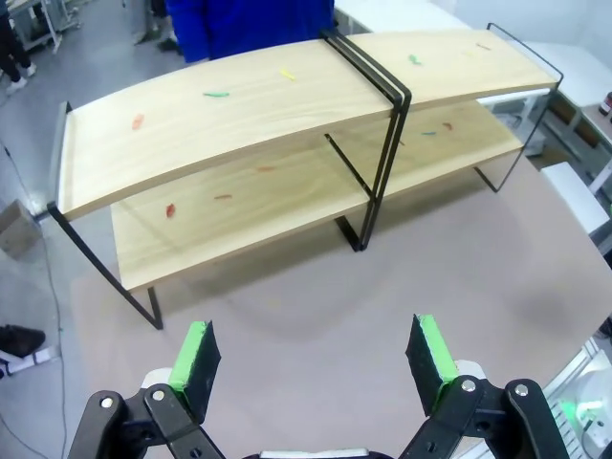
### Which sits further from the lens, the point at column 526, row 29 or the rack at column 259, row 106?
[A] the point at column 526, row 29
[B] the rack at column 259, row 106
[A] the point at column 526, row 29

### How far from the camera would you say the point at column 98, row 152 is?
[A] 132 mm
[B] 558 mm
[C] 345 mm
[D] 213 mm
[C] 345 mm

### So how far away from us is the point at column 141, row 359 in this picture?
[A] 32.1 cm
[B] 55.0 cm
[B] 55.0 cm

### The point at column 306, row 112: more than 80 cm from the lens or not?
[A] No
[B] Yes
[A] No

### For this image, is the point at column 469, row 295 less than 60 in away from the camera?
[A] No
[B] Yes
[B] Yes

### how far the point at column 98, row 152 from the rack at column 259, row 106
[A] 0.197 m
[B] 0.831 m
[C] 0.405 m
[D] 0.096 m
[A] 0.197 m

